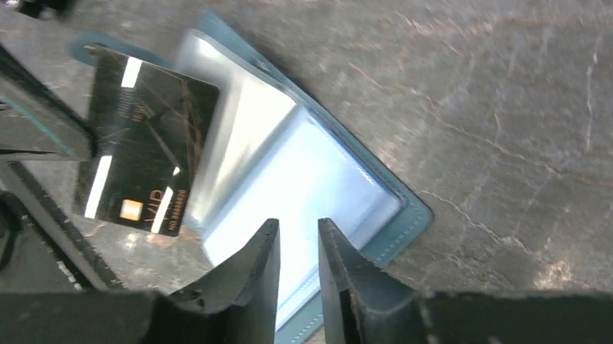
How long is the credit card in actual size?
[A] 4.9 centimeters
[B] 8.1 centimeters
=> B
